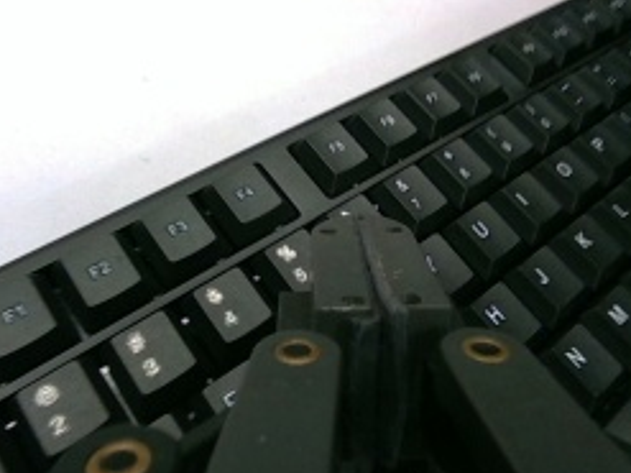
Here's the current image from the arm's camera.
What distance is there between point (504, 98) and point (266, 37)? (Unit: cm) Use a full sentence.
The estimated distance from point (266, 37) to point (504, 98) is 8.6 cm.
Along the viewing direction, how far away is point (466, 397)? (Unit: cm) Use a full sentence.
The distance between the lens and point (466, 397) is 6.3 cm.
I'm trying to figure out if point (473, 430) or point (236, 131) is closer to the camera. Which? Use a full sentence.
When point (473, 430) and point (236, 131) are compared by distance to the camera, the closer is point (473, 430).
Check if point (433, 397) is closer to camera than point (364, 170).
yes
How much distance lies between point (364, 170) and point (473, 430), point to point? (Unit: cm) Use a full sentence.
The segment joining point (364, 170) and point (473, 430) has a length of 9.5 cm.
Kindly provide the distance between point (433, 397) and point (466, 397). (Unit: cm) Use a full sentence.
The distance from point (433, 397) to point (466, 397) is 1.3 cm.
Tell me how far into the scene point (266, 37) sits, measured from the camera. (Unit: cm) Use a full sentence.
Point (266, 37) lies at roughly 19.9 cm from the camera.
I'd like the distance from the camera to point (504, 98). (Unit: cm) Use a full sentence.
Seen from the camera, point (504, 98) lies at a depth of 17.4 cm.
